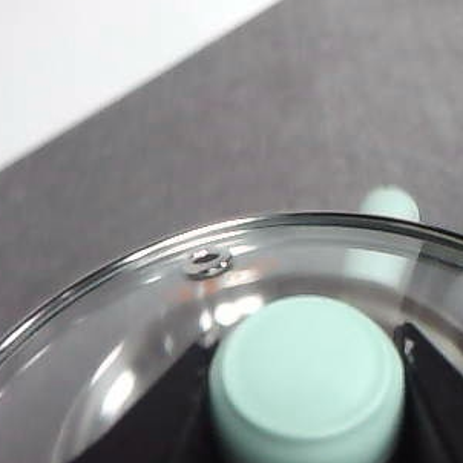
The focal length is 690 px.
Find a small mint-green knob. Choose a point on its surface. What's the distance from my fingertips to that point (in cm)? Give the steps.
Where the fingertips would meet: pixel (313, 351), depth ≈ 12.3 cm
Small mint-green knob: pixel (307, 384), depth ≈ 10.3 cm
Ahead = object depth − fingertip depth = 10.3 − 12.3 = -2.0 cm
Right of the fingertips ≈ -0.1 cm
Down from the fingertips ≈ 0.0 cm
Total distance = √(ahead² + right² + down²) = √((-2.0)² + (-0.1)² + 0.0²) = 2.0 cm
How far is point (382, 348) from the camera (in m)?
0.109
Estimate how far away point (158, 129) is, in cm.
63.4
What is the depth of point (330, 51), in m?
0.740
